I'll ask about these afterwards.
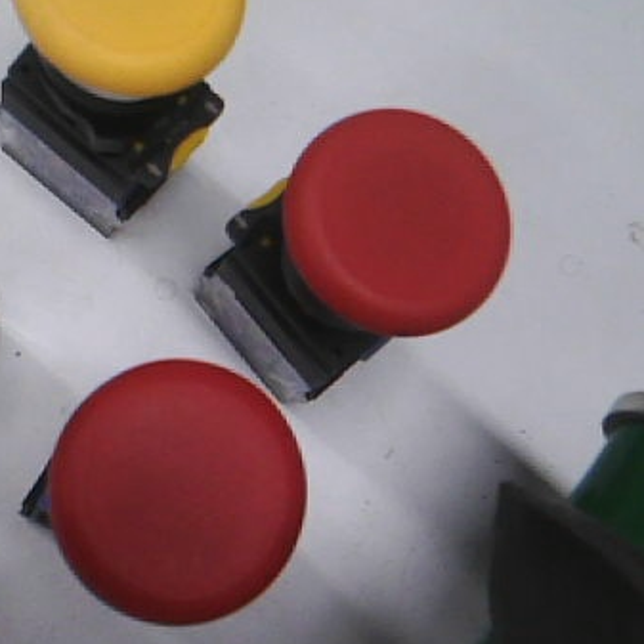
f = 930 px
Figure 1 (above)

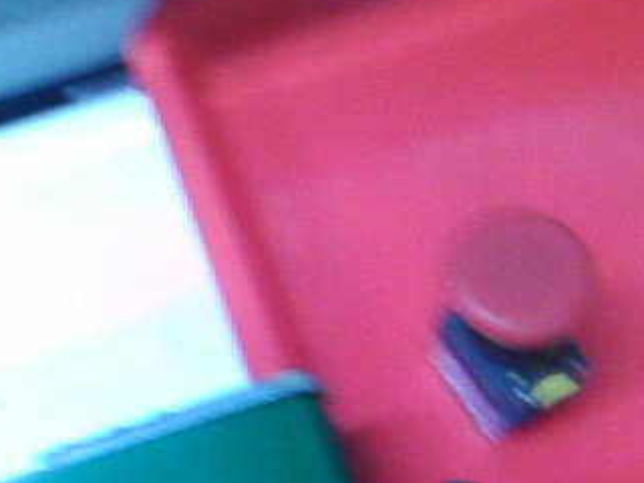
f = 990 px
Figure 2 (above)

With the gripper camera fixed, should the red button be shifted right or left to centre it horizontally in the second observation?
Left

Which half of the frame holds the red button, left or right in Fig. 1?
Left

